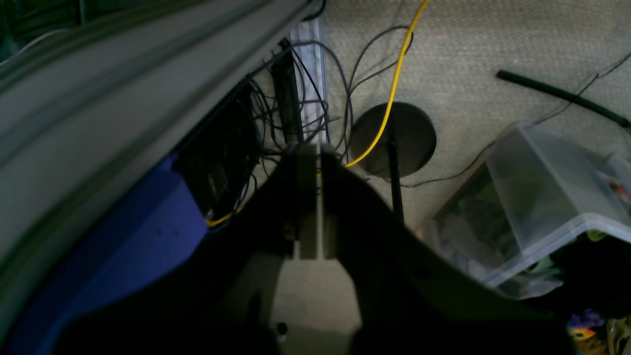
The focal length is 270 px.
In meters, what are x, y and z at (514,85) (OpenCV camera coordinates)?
(0.428, -0.200, 0.577)

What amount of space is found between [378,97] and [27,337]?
655 millimetres

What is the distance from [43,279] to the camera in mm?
97

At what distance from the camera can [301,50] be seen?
0.572 m

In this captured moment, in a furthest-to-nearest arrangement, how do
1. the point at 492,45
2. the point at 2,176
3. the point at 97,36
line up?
1. the point at 492,45
2. the point at 97,36
3. the point at 2,176

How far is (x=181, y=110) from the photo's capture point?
164mm

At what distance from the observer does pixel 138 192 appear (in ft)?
0.430

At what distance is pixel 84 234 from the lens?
111 millimetres

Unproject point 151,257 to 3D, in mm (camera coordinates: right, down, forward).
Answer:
(-77, 37, 126)

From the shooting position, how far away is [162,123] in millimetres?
150

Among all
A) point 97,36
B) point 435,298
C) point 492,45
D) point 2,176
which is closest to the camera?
point 435,298

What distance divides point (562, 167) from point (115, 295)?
0.684 metres

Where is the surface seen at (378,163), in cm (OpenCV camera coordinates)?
(16.9, -4.0, 73.1)

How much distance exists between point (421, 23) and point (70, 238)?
0.621 meters

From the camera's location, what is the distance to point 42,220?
0.097 meters

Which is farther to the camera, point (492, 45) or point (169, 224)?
point (492, 45)

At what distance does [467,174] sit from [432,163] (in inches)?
4.07

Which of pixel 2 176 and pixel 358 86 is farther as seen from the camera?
pixel 358 86

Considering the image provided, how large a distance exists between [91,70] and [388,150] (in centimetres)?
63.8

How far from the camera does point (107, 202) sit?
12.0cm

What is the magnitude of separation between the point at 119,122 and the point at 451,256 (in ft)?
2.504

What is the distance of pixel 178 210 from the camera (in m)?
0.140
